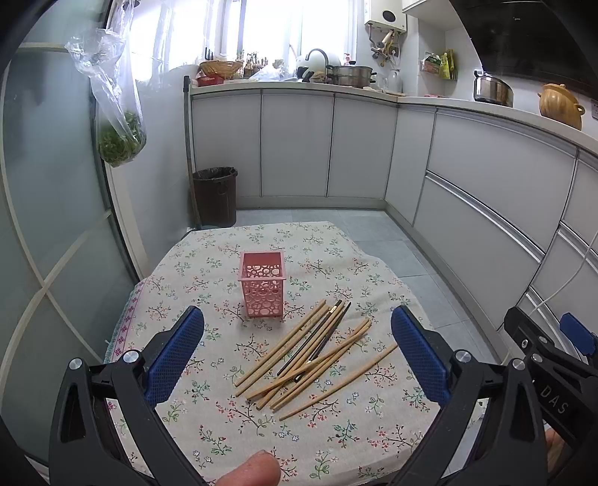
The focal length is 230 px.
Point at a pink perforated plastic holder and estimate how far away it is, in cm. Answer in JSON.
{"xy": [262, 296], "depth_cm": 38.6}
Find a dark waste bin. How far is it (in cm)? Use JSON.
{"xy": [215, 186], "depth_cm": 105.0}
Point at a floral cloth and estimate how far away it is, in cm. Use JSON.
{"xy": [360, 434], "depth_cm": 22.6}
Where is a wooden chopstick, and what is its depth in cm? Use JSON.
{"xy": [283, 341], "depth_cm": 36.5}
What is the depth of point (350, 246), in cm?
61.8
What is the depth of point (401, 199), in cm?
124.1
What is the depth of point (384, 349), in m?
0.353
